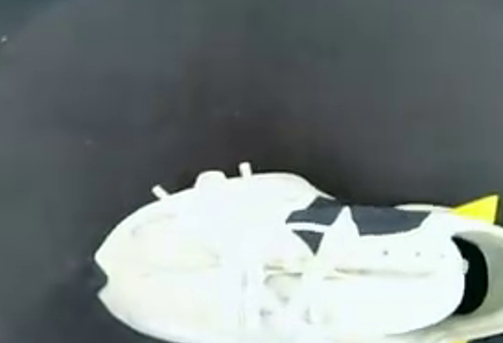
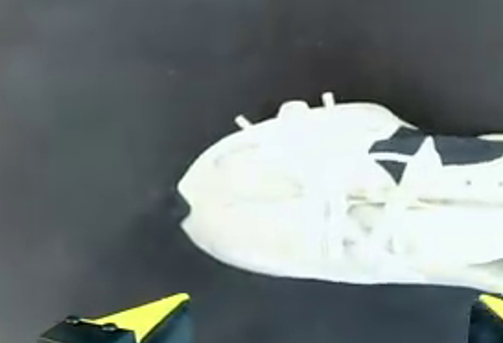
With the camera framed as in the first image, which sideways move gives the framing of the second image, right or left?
left
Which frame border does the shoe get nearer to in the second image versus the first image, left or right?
right
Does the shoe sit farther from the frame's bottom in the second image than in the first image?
yes
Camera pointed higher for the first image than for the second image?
yes
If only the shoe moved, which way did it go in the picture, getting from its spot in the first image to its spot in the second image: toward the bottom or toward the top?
toward the top
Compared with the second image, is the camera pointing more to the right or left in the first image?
right
